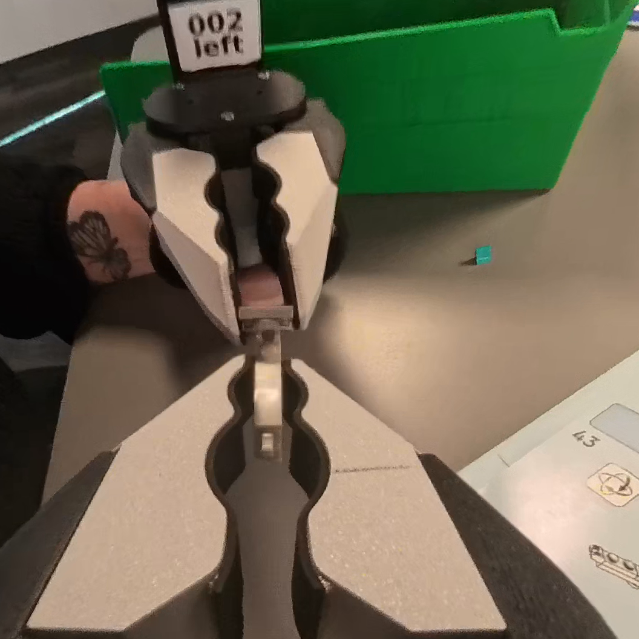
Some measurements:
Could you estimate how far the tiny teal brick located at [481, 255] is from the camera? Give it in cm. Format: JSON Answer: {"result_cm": 30}
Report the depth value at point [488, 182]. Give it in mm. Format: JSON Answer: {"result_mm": 337}
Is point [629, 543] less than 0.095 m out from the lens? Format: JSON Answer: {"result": false}
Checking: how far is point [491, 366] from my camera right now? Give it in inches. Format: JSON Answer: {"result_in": 10}
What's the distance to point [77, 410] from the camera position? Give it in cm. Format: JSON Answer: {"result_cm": 28}
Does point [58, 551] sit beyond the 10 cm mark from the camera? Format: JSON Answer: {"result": false}
